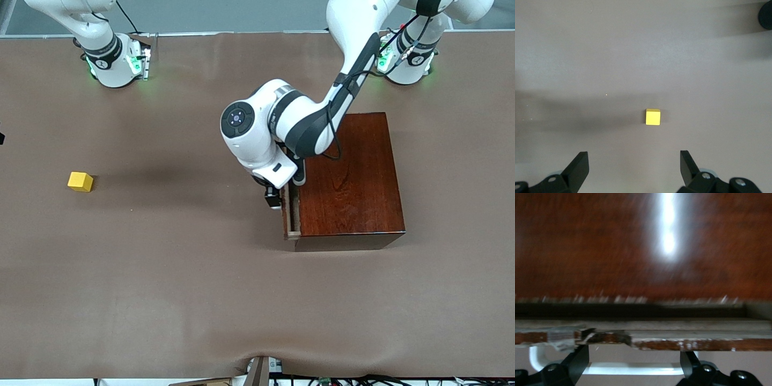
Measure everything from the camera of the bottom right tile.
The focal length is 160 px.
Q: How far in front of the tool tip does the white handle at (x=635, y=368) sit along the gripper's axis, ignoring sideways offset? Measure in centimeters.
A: ~4.4 centimeters
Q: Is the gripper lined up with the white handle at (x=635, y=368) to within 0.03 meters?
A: no
